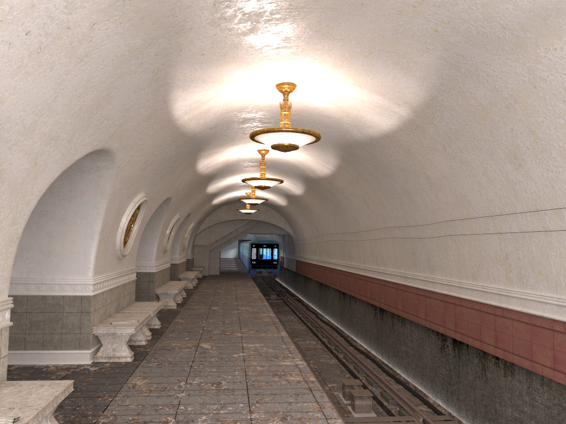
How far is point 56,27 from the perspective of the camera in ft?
10.7

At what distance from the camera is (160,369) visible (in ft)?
22.3

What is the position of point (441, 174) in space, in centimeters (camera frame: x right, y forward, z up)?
(235, 724, 55)

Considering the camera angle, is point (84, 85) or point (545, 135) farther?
point (545, 135)

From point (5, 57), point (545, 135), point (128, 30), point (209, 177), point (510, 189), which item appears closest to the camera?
point (5, 57)

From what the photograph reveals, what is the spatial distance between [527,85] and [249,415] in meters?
4.20

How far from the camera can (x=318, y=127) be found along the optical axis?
29.5 feet

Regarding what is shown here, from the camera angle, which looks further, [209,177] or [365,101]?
[209,177]

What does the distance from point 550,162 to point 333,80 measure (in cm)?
289

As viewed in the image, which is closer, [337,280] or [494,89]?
[494,89]

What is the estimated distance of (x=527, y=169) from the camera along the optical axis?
5379mm

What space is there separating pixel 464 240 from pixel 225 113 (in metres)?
4.21

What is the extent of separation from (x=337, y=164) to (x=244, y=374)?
564 cm

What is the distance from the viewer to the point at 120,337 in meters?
7.23

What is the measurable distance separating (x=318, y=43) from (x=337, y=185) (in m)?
7.19

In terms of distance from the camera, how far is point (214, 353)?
787cm

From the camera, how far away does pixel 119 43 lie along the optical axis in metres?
4.04

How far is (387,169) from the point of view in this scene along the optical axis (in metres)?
8.93

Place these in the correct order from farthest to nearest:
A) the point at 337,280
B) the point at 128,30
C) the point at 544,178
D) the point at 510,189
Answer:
the point at 337,280, the point at 510,189, the point at 544,178, the point at 128,30

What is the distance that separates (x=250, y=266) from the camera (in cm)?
3331

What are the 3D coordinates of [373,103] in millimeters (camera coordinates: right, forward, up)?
(1274, 6910, 1531)

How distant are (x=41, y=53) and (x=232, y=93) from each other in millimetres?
3782

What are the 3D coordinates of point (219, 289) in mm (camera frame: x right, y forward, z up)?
(-2462, 18904, -2995)
